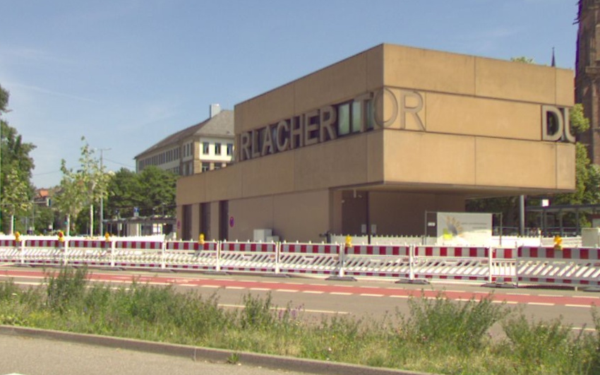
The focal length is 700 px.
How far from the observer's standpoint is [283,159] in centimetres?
3076

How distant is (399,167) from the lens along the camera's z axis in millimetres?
24645

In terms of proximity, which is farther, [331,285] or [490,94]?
[490,94]

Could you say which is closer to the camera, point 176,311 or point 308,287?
point 176,311

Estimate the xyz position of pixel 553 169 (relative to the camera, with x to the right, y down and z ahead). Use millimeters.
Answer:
(9730, -634, 28116)

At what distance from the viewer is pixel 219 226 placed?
37.3 metres

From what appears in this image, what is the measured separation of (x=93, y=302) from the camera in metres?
10.00

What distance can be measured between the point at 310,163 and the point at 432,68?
20.0 feet

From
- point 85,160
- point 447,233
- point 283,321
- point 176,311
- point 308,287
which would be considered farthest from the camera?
point 85,160

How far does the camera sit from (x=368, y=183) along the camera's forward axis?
25.1 m

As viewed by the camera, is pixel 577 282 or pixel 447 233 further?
pixel 447 233

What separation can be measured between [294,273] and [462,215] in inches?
322

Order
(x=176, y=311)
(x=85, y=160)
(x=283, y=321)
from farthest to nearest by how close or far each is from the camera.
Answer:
1. (x=85, y=160)
2. (x=283, y=321)
3. (x=176, y=311)

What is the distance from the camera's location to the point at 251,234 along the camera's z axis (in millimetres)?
33494

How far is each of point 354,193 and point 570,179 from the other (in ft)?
27.9

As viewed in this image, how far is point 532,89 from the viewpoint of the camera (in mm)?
27793

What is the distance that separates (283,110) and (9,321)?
2260cm

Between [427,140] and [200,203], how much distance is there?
17.9 metres

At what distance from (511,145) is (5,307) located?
841 inches

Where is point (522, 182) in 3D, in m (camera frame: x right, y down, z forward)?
(8.33, -0.17, 27.35)

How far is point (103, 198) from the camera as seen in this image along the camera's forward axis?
33642 millimetres

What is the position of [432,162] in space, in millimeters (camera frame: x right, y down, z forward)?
(4612, -834, 25317)

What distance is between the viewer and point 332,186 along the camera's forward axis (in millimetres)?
27248
